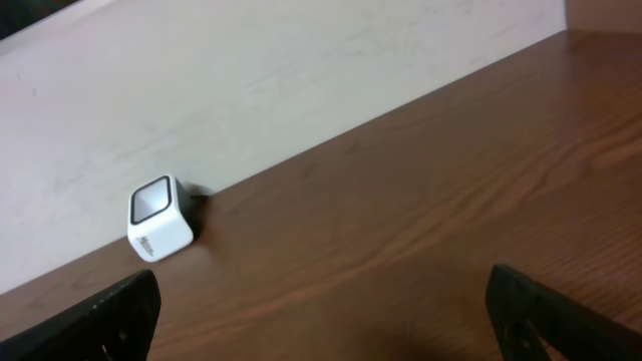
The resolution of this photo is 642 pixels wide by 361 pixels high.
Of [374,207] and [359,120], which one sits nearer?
[374,207]

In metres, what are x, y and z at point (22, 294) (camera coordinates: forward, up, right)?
(0.612, -0.218, -0.560)

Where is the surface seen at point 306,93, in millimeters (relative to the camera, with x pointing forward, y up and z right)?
(568, 149, -20)

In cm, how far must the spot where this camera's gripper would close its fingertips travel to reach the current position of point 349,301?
21.9

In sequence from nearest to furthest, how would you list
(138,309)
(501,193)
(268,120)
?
(138,309) → (501,193) → (268,120)

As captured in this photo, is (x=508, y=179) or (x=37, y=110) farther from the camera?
(x=37, y=110)

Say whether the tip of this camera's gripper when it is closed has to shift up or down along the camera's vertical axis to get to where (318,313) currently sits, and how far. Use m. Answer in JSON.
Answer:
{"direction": "down", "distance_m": 0.090}

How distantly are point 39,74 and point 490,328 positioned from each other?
2.187 feet

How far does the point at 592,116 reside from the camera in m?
0.371

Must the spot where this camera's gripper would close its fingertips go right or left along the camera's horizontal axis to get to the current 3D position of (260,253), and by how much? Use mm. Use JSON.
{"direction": "left", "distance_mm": 73}

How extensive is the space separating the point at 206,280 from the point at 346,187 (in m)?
0.222

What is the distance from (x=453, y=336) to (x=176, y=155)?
52.2 centimetres

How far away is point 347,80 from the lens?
0.569 meters

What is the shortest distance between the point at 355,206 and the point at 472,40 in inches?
15.44

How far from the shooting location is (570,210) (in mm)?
282

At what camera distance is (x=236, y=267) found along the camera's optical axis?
0.411 metres

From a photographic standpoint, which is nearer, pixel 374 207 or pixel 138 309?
pixel 138 309

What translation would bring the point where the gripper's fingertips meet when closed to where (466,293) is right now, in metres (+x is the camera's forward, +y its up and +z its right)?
(0.163, -0.056, 0.119)

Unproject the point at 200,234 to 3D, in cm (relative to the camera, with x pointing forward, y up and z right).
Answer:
(52.1, -8.8, -18.9)

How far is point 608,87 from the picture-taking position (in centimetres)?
40.4

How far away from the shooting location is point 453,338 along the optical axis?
23.4 centimetres

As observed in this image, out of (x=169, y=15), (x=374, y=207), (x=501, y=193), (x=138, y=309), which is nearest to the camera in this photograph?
(x=138, y=309)

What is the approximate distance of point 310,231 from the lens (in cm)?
41.0

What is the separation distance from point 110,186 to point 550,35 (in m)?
0.849

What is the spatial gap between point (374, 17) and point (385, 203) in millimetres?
323

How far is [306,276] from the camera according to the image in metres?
0.347

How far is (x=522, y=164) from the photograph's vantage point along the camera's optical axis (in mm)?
353
